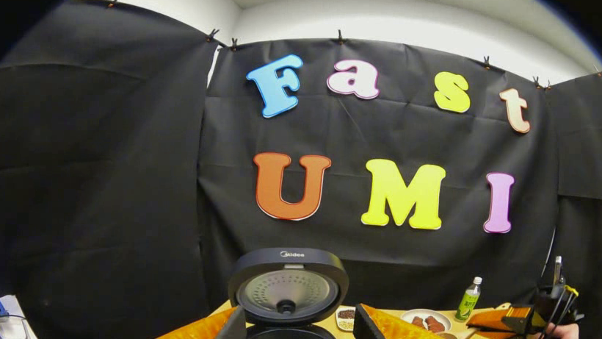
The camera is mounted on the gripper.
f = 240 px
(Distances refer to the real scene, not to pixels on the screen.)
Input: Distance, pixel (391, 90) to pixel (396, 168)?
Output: About 382 millimetres.
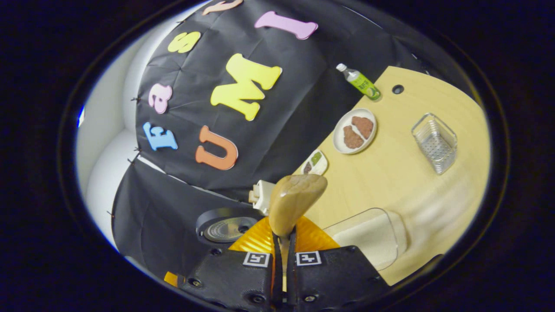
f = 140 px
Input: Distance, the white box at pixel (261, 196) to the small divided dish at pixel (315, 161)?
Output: About 324 millimetres.
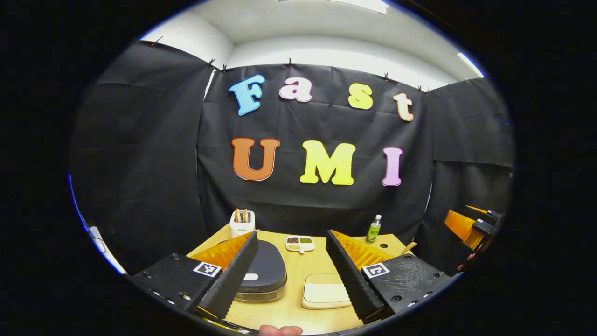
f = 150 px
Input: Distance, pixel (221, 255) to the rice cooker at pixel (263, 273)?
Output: About 281 millimetres.
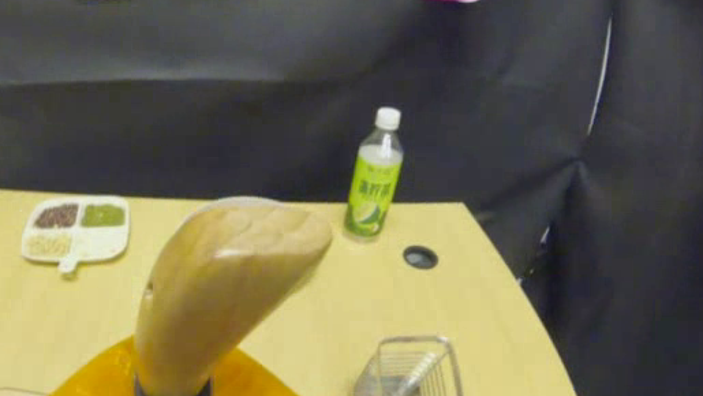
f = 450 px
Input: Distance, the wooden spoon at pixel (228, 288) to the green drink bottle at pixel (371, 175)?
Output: About 547 millimetres.
